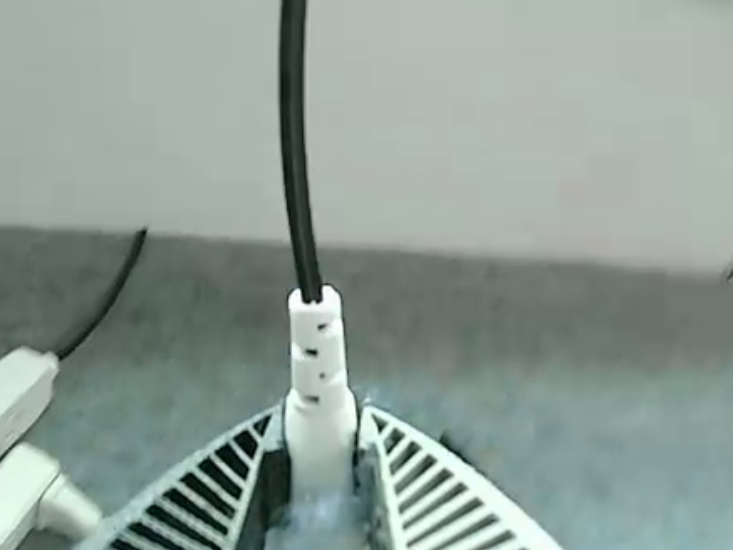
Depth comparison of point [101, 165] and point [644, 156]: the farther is point [644, 156].
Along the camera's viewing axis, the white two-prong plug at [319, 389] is 0.118 m out.
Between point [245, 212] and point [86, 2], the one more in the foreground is point [86, 2].
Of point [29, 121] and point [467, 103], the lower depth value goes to point [29, 121].
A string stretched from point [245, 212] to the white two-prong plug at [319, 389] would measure 0.360 m.
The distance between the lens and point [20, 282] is 0.412 m.
